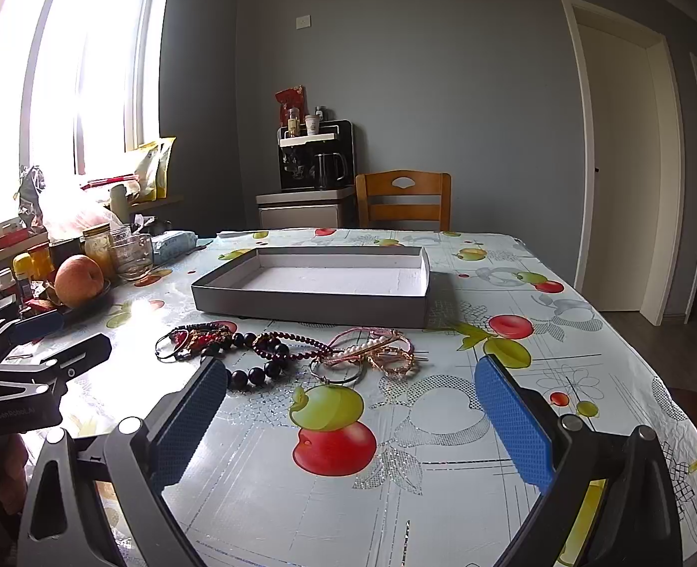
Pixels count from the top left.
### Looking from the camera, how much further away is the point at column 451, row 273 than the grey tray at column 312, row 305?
13.5 centimeters

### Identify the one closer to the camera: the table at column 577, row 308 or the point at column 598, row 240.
The table at column 577, row 308

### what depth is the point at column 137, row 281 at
52.6 centimeters

